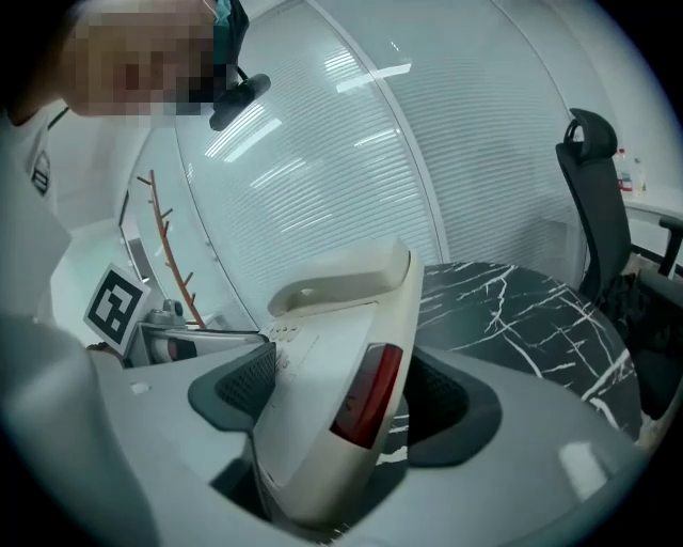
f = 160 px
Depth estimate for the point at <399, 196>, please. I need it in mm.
539mm
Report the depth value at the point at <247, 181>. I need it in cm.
61.5cm
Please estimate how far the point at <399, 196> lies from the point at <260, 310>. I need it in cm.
93.6cm
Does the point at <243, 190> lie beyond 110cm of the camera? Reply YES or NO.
NO
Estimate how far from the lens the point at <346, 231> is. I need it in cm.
62.9cm
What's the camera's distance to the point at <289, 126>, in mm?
499mm
